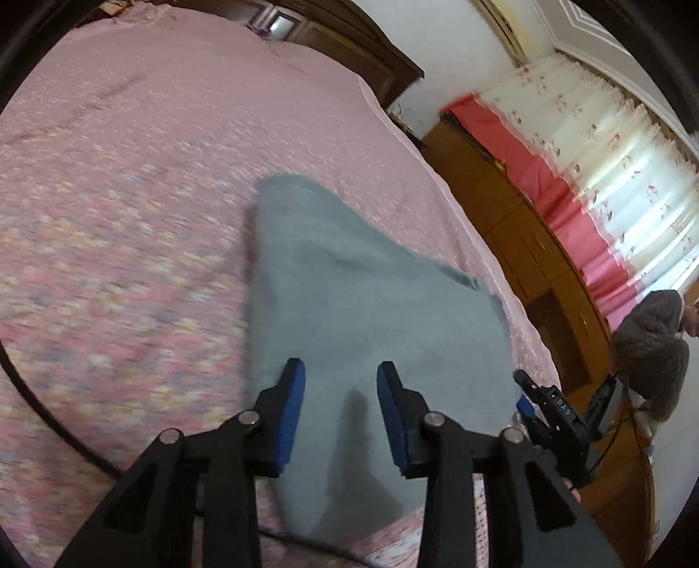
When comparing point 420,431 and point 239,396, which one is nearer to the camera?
point 420,431

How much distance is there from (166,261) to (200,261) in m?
0.021

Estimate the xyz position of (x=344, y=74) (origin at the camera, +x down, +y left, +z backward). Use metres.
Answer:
(-1.258, -0.030, -1.146)

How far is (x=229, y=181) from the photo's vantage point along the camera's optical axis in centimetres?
19.7

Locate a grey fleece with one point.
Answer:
(651,350)

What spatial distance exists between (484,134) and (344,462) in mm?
2287

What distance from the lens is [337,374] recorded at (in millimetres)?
147

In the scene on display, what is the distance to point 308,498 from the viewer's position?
0.102 meters

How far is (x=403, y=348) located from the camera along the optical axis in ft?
0.603

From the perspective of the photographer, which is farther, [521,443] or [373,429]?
[373,429]

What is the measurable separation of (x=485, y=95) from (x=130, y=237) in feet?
8.509

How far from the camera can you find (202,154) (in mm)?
196

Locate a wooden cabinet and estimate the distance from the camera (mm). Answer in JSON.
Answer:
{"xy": [524, 227], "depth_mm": 1343}

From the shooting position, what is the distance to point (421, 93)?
162.8cm

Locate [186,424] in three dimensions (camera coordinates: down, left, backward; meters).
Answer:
(0.056, 0.067, -0.095)

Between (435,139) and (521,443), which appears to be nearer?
(521,443)

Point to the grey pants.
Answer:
(350, 284)

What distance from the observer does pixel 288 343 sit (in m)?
0.143

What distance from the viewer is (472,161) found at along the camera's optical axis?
162.9 cm

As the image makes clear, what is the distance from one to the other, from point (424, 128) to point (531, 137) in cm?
93.7

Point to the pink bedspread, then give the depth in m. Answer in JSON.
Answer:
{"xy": [131, 218], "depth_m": 0.126}
